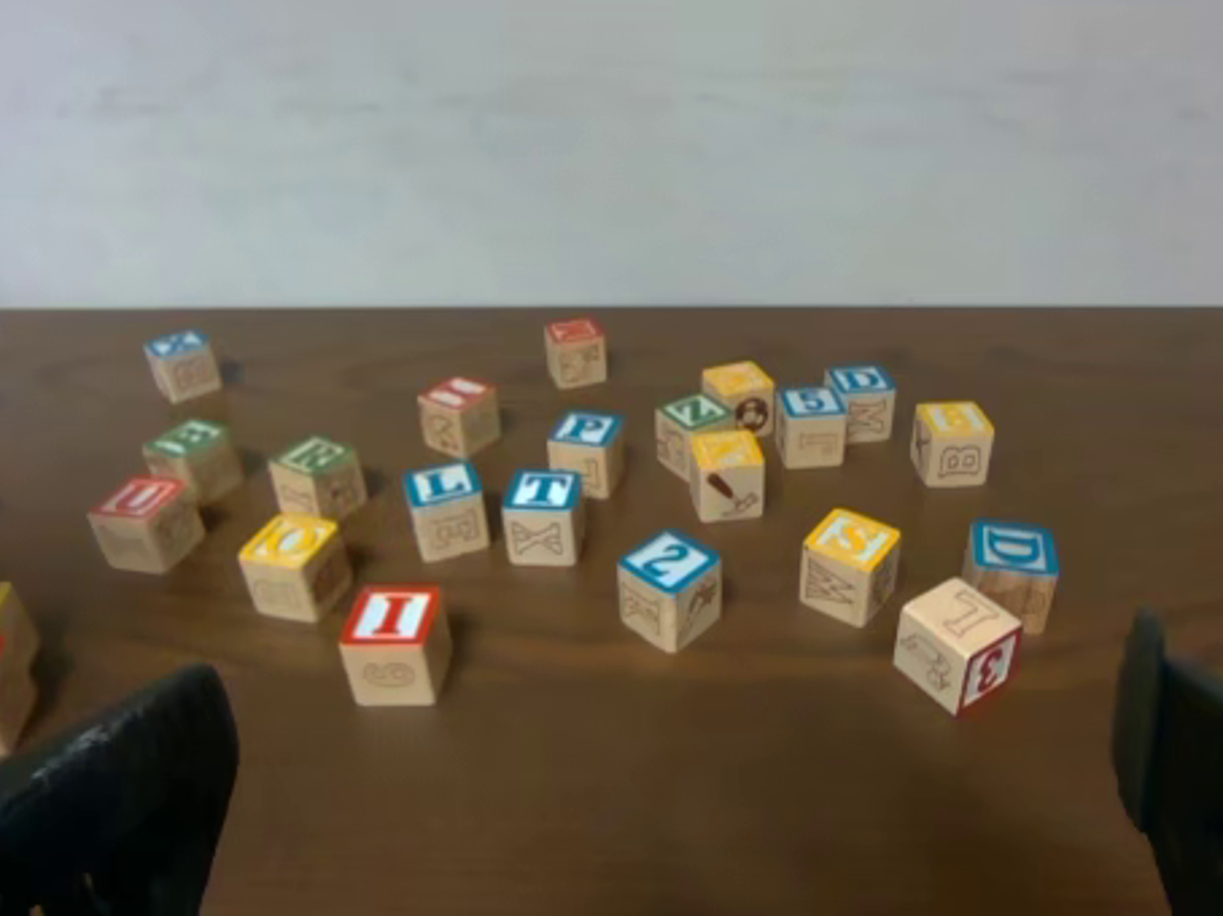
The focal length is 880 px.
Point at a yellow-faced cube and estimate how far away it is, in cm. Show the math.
Location: (852, 542)
Endpoints: (828, 615), (869, 518)
Size in pixels = sqrt((869 - 828)^2 + (615 - 518)^2) = 105 px
True size ≈ 4.2 cm
Depth = focal length * true size / size in pixels = 880 * 4.2 / 105 = 35.2 cm
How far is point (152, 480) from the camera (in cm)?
38.9
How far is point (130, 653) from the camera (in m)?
0.342
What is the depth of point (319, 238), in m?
0.612
